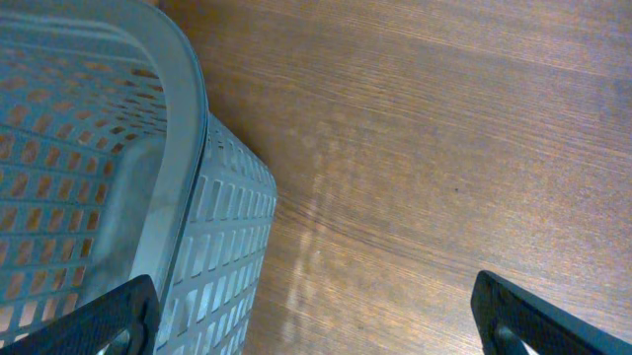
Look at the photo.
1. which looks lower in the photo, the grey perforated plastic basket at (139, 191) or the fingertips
The fingertips are lower in the photo.
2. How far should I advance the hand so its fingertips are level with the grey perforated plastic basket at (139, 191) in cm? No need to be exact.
About 31 cm.
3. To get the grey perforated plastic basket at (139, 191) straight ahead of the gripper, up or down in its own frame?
It's down.
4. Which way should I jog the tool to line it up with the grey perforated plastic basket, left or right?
Looks like left.
